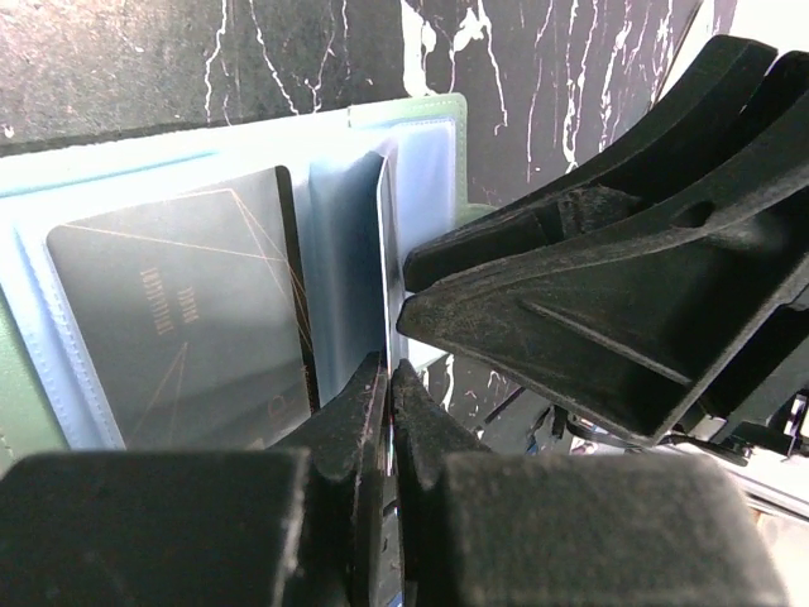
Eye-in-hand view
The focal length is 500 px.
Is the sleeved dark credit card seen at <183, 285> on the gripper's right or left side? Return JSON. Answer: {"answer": "left"}
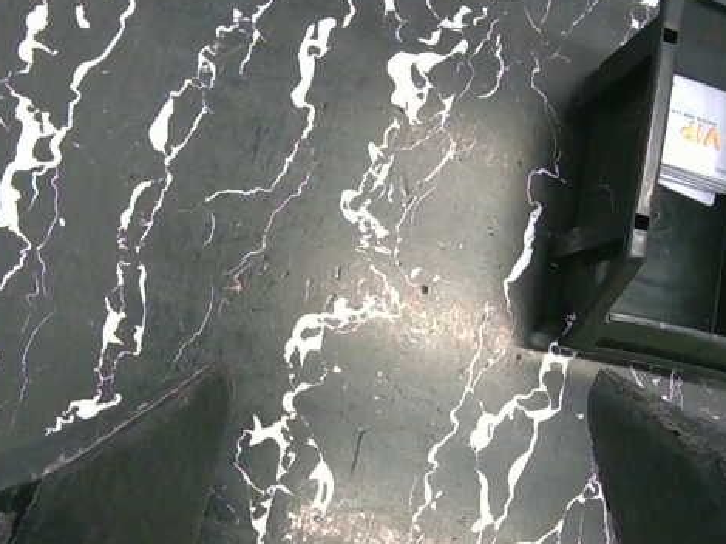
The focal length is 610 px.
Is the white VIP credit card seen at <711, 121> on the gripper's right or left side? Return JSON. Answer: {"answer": "right"}
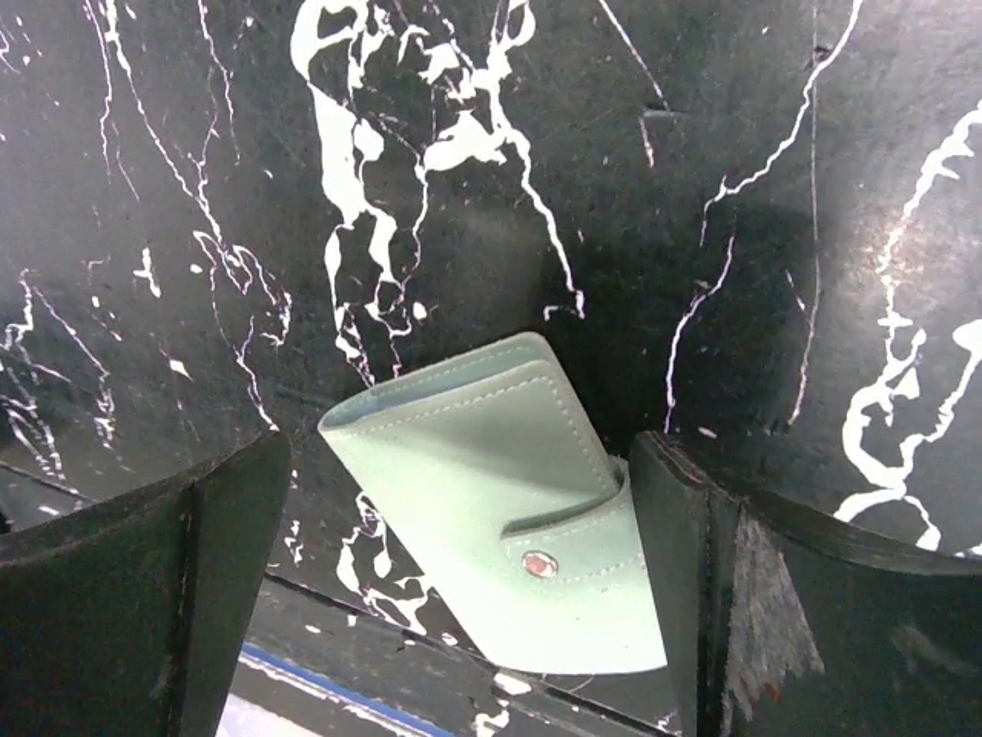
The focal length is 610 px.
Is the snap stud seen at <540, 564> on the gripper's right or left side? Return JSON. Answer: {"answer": "right"}
